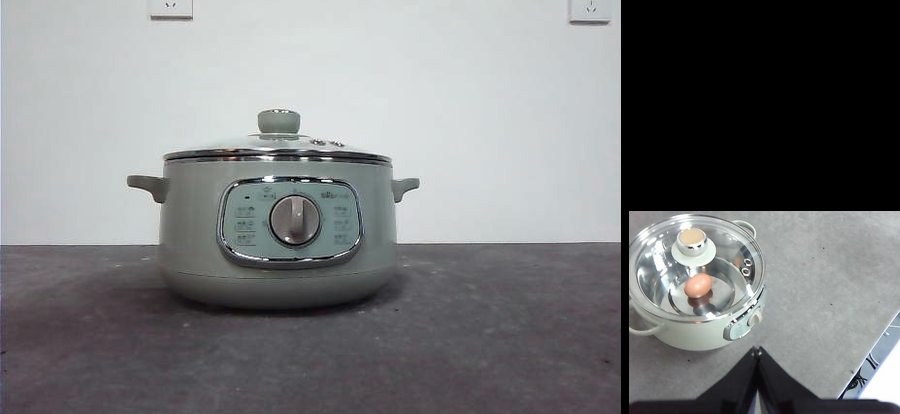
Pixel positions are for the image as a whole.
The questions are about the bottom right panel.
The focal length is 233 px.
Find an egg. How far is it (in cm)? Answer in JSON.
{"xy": [697, 286], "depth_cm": 45.6}
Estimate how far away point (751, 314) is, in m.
0.408
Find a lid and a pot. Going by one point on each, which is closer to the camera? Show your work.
Lid: at (655, 271), depth ≈ 44.0 cm
Pot: at (699, 335), depth ≈ 38.7 cm
Depths: 38.7 < 44.0
Answer: pot
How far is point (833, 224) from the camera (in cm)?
70.6
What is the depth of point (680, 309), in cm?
46.8
